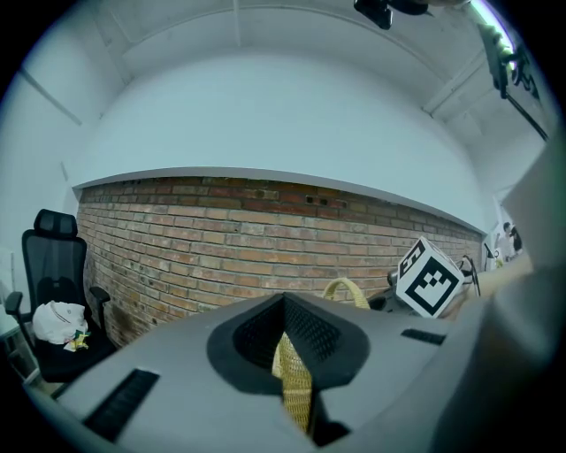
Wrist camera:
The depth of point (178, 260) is 556 millimeters.
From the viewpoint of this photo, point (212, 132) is 509 millimeters away.
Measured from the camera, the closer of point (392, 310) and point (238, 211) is point (392, 310).
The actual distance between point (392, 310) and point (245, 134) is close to 726 millimeters.
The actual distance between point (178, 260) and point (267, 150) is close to 666 millimeters.
